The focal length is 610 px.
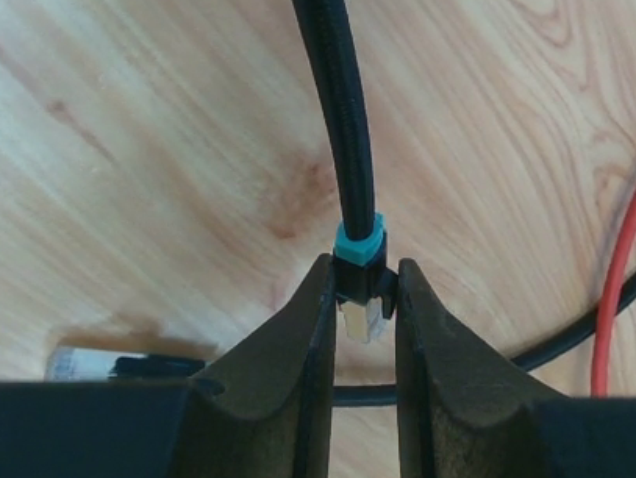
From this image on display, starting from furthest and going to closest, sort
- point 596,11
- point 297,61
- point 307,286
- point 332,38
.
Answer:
point 596,11 → point 297,61 → point 307,286 → point 332,38

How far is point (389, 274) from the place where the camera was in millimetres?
141

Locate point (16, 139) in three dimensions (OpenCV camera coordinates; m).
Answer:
(-0.071, -0.024, 0.148)

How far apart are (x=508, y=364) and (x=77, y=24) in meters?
0.123

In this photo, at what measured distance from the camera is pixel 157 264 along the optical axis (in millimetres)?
168

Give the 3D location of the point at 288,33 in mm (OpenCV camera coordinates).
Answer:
(-8, -55, 162)

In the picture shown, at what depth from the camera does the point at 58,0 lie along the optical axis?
0.142m

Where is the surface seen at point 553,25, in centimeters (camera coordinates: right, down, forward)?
(7.8, -7.0, 19.0)

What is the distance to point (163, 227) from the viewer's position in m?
0.166

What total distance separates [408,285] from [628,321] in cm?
16.3

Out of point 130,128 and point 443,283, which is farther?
point 443,283

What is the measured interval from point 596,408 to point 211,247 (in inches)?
5.77

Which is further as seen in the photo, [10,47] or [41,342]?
[41,342]

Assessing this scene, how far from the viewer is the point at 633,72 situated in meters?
0.207

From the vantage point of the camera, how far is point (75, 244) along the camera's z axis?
6.26 inches

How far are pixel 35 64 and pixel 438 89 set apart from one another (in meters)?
0.109

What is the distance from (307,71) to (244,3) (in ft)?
0.079

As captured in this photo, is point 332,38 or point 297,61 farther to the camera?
point 297,61

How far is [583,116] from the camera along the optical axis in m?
0.204

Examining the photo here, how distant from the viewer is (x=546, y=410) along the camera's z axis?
3.3 centimetres

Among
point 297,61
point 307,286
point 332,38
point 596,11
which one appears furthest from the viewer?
point 596,11

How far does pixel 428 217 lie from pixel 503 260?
1.41 inches

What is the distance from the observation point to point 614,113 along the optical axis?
0.209 m
